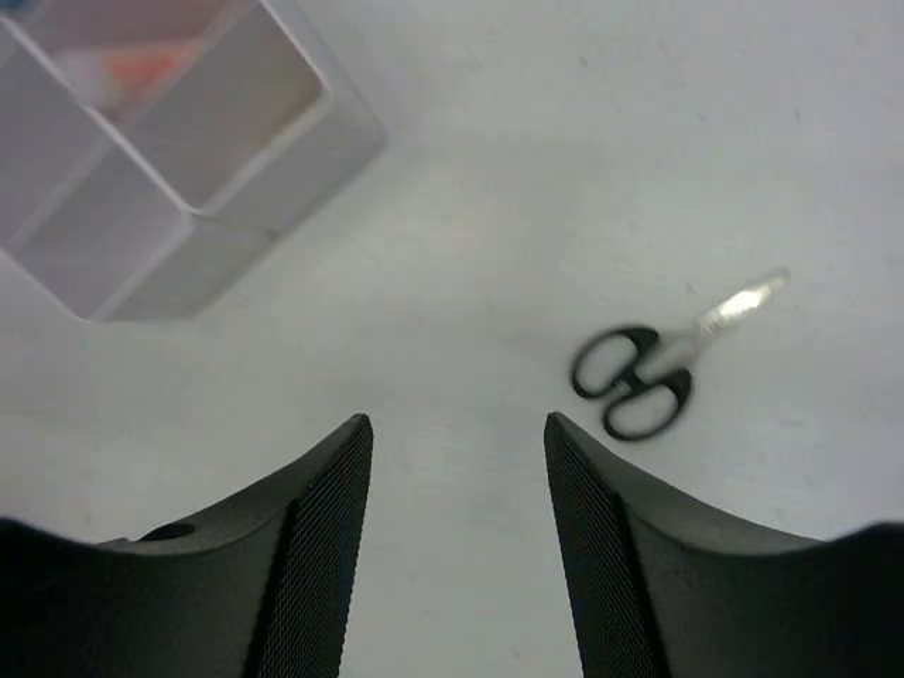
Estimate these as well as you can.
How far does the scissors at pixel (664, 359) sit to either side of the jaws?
Looks like 0.104 m to the right.
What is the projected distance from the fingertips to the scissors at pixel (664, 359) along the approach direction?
It's 0.095 m.
